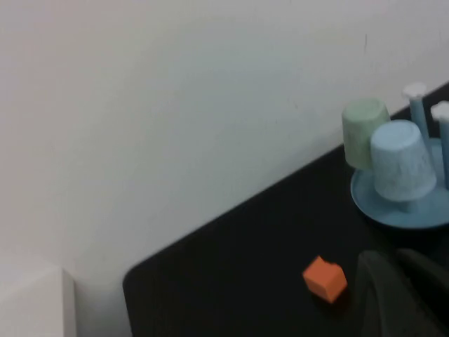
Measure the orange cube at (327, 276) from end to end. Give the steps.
True span: about 5.1 cm
Opposite edges: (313, 292), (337, 265)
Apparent span = sqrt((337 - 313)^2 + (292 - 265)^2) = 36 px
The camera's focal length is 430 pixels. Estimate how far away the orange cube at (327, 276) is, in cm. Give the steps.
Depth = focal length * true span / apparent span = 430 * 5.1 / 36 = 60.9 cm
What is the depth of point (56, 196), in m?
0.679
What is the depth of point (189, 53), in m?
0.635
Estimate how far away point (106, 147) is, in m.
0.666
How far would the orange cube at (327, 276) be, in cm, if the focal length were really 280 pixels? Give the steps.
Depth = focal length * true span / apparent span = 280 * 5.1 / 36 = 39.7 cm
